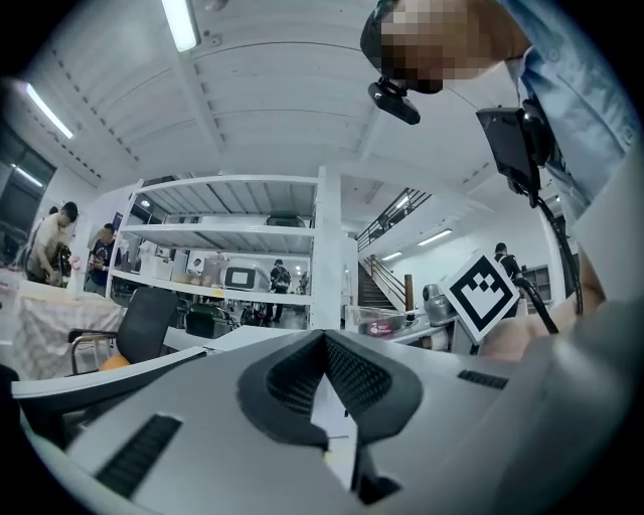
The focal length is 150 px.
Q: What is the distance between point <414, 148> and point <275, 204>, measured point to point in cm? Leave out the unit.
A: 193
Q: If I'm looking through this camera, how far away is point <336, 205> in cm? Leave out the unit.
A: 154
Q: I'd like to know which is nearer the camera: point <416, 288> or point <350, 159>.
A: point <350, 159>
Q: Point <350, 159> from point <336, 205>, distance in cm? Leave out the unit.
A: 79
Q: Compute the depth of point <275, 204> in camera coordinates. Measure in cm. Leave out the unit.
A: 139
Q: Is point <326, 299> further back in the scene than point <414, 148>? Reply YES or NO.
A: NO
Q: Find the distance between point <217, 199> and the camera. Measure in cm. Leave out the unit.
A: 126
